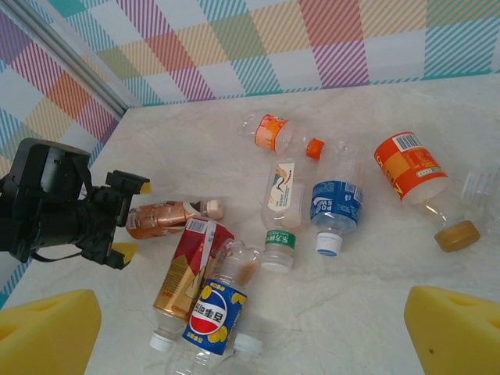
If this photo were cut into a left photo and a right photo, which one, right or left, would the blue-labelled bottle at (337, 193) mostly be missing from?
Left
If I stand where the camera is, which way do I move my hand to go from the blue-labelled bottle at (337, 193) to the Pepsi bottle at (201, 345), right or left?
Left
